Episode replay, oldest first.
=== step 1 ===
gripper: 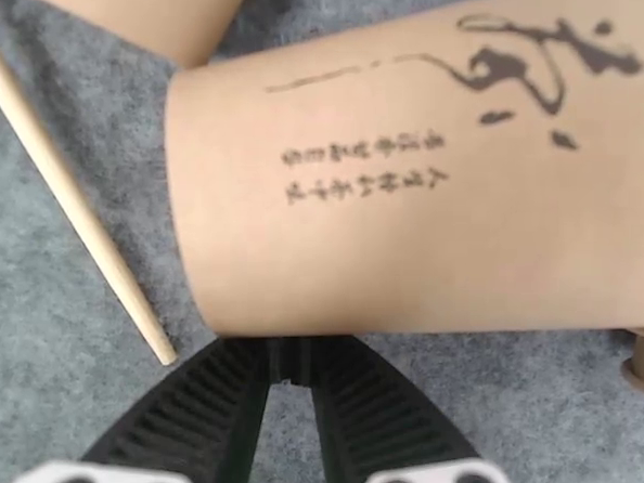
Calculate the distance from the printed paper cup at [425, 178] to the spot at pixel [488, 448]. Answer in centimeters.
10.9
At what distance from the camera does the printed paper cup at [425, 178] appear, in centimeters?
7.4
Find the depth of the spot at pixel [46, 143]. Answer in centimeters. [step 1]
11.0
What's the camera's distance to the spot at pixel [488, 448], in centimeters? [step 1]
14.9
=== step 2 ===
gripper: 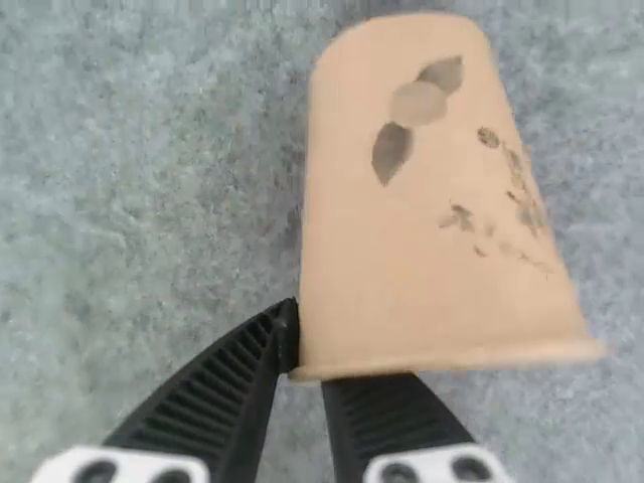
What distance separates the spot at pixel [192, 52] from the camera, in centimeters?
15.6
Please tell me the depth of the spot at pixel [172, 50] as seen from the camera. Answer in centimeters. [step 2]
15.6
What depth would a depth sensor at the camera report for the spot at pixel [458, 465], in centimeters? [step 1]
7.4
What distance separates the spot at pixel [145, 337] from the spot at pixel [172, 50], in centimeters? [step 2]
10.1
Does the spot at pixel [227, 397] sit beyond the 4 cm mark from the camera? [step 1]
Yep.
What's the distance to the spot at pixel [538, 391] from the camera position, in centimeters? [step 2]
16.2
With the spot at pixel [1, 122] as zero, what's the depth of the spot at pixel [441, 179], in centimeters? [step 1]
-4.3
